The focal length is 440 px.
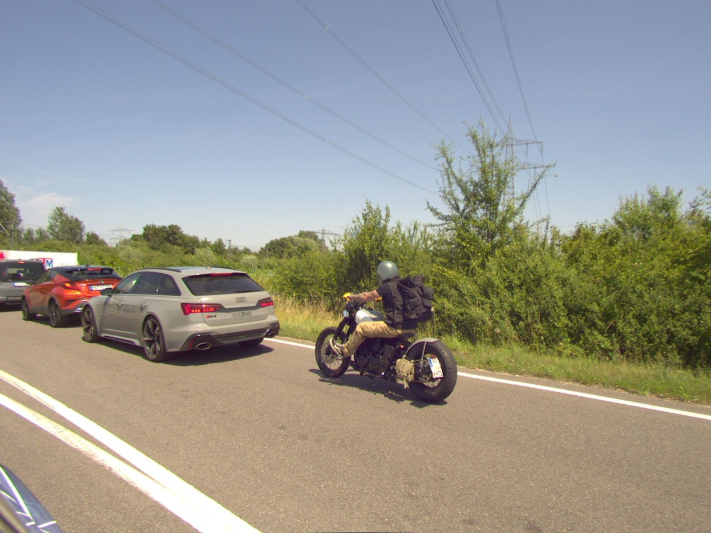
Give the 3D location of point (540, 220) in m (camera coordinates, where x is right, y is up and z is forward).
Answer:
(4.01, 0.96, 9.55)

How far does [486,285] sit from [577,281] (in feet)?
5.47

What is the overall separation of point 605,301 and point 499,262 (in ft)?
7.22

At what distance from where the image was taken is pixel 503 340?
8105 millimetres

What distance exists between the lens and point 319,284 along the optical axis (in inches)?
840

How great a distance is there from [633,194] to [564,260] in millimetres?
6660

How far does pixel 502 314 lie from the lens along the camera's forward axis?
8080 mm

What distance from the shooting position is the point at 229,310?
6.96 meters

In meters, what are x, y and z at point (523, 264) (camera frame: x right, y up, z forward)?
(3.24, 0.03, 8.51)

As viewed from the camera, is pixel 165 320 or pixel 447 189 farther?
pixel 447 189

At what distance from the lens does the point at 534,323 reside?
26.1 feet

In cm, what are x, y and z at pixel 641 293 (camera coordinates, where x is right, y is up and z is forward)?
(459, -42, 704)

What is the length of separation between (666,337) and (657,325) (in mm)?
302

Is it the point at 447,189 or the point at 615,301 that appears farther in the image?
the point at 447,189

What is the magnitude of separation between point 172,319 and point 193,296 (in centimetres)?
44

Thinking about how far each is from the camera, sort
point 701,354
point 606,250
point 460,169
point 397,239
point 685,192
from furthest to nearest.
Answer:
1. point 397,239
2. point 685,192
3. point 460,169
4. point 606,250
5. point 701,354

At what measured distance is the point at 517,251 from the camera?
8912mm

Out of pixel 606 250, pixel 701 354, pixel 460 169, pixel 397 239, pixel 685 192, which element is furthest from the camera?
pixel 397 239

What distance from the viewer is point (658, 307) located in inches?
263

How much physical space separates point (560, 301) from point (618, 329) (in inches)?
39.2

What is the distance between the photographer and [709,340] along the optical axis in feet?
20.3

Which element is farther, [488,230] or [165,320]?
[488,230]

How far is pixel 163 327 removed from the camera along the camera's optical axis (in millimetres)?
6679
